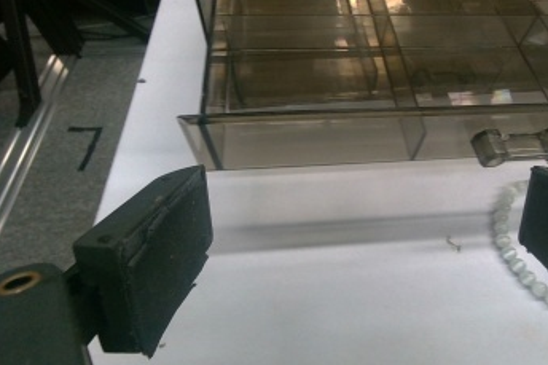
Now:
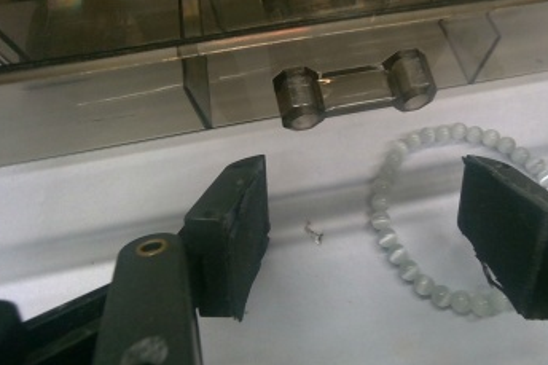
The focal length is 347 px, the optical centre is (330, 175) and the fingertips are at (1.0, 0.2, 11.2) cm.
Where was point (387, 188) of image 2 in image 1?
[505, 219]
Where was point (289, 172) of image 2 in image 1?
[430, 200]
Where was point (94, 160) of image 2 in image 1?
[285, 174]
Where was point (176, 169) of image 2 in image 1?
[345, 188]
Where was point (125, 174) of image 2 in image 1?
[308, 187]
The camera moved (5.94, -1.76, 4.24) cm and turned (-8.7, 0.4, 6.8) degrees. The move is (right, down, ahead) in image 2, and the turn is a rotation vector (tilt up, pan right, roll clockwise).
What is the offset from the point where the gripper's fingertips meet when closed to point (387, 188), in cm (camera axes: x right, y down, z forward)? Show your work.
Match in image 1: (505, 219)
Lens distortion: small
With the camera's turn undone = (505, 219) rotated by (8.7, -0.4, -6.8) degrees = (502, 145)
Parallax in x = 502 - 387 = 115 px
Pixels from centre = 502 - 330 = 172 px
Depth = (focal length × move right - pixels from centre × move ahead) / parallax = (347 × 5.94 - 172 × 4.24) / 115 = (2061.18 - 729.28) / 115 = 1331.9 / 115 = 11.6 cm
Right of the camera = (x - centre x) × depth / focal length = (387 - 330) × 11.6 / 347 = 1.9 cm
Down from the camera = (y - centre y) × depth / focal length = (188 - 175) × 11.6 / 347 = 0.4 cm
Offset = (right, down, depth) - fingertips = (1.9, 0.4, 11.6) - (1.0, 0.2, 11.2) = (0.9, 0.2, 0.4) cm
Would closing now pinch that exact spot? yes
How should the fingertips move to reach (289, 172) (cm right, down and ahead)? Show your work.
Match in image 1: (430, 200)
Lens distortion: small
With the camera's turn undone = (430, 200) rotated by (8.7, -0.4, -6.8) degrees = (427, 135)
Parallax in x = 427 - 289 = 138 px
Pixels from centre = 427 - 330 = 97 px
Depth = (focal length × move right - pixels from centre × move ahead) / parallax = (347 × 5.94 - 97 × 4.24) / 138 = (2061.18 - 411.28) / 138 = 1649.9 / 138 = 12.0 cm
Right of the camera = (x - centre x) × depth / focal length = (289 - 330) × 12.0 / 347 = -1.4 cm
Down from the camera = (y - centre y) × depth / focal length = (172 - 175) × 12.0 / 347 = -0.1 cm
Offset = (right, down, depth) - fingertips = (-1.4, -0.1, 12.0) - (1.0, 0.2, 11.2) = (-2.4, -0.3, 0.8) cm
Would closing now pinch that exact spot? maybe
